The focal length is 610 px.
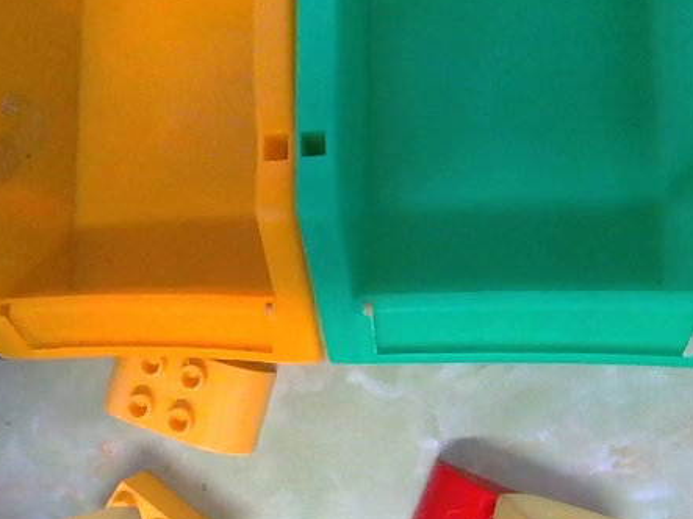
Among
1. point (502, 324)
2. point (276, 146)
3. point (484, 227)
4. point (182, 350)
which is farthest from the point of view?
point (484, 227)

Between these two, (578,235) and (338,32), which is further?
(578,235)

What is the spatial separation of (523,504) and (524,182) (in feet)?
0.501

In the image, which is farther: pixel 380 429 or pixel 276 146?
pixel 380 429

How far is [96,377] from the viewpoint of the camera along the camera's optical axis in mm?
239

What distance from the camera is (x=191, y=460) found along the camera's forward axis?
229 millimetres

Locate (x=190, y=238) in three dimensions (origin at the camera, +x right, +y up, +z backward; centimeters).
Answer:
(-6.1, 0.8, -23.5)

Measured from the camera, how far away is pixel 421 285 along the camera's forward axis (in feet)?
0.719

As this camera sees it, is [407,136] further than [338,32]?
Yes

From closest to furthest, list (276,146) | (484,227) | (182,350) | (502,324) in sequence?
(276,146) → (502,324) → (182,350) → (484,227)

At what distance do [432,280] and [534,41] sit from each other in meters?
0.093

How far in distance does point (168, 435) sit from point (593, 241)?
16.4cm

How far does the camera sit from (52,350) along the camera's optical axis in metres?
0.205

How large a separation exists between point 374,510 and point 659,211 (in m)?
0.142

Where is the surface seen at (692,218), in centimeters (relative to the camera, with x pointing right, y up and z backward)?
(10.2, 1.2, -18.7)

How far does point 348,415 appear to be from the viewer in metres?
0.223

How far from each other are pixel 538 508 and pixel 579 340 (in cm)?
10.5

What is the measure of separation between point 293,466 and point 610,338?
0.391 ft

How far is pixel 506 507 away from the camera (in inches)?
3.40

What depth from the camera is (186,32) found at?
9.67 inches

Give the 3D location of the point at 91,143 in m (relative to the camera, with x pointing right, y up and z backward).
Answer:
(-0.105, 0.048, -0.246)

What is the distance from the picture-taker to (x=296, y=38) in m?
0.159

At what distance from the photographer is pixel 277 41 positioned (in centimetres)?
15.9
